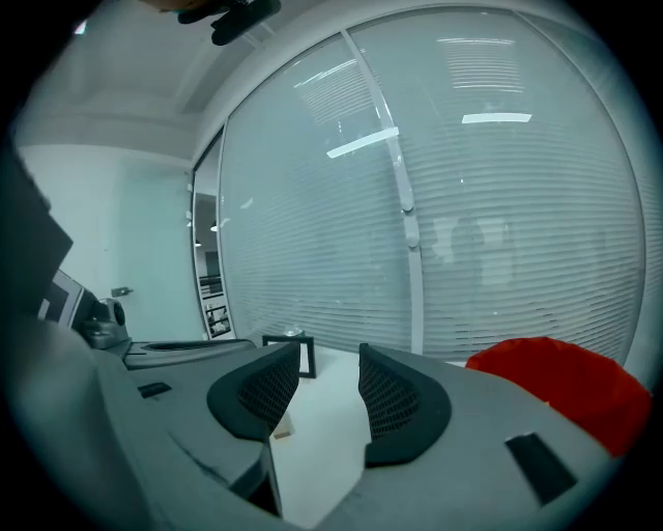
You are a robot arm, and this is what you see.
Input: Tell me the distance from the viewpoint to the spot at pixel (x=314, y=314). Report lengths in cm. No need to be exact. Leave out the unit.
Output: 56
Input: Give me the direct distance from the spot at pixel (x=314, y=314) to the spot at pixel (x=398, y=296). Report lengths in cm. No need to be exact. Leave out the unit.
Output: 30
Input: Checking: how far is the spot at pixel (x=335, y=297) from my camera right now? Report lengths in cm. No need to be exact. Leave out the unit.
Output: 51
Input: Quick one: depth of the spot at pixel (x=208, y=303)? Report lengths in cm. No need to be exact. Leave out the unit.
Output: 171
